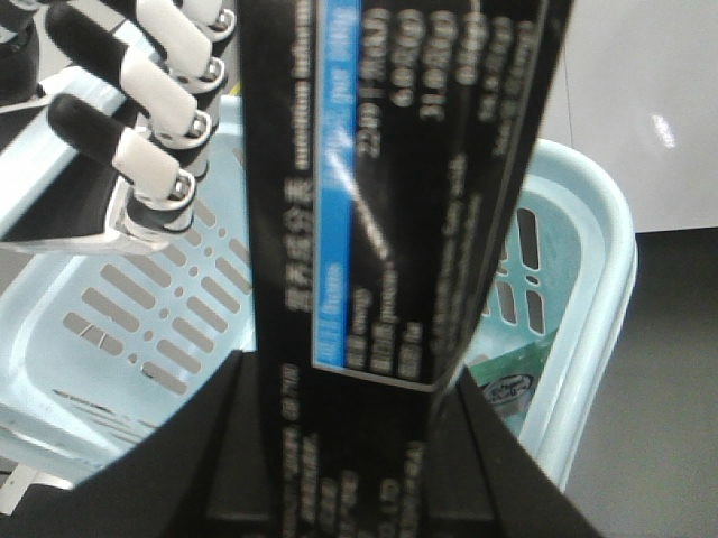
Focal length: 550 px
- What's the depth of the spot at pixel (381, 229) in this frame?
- In this image, the depth of the spot at pixel (381, 229) is roughly 6.2 cm.
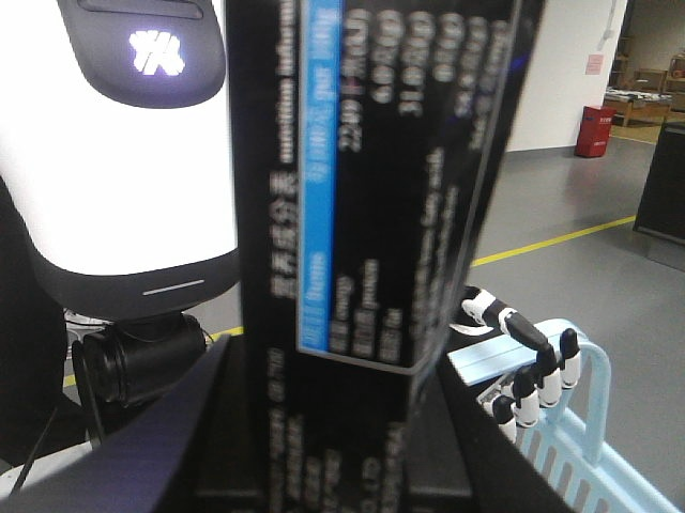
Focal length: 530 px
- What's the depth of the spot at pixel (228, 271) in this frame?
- In this image, the depth of the spot at pixel (228, 271) is roughly 66.8 cm.
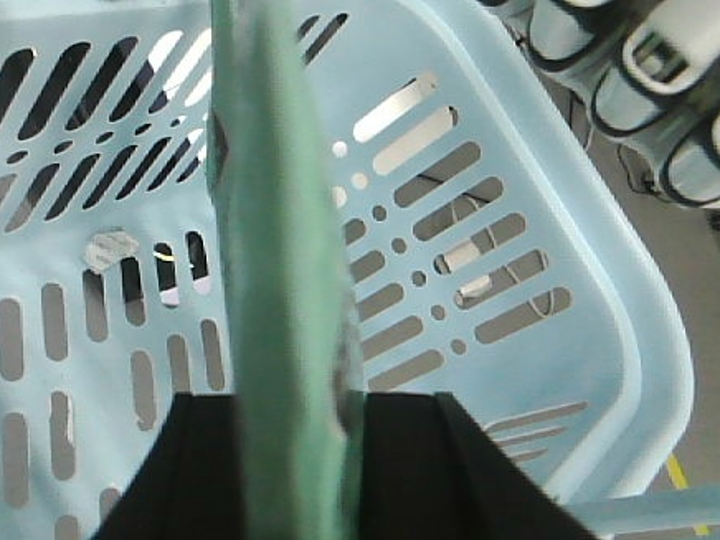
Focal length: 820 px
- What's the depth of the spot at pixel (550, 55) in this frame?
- In this image, the depth of the spot at pixel (550, 55) is roughly 22.5 cm.
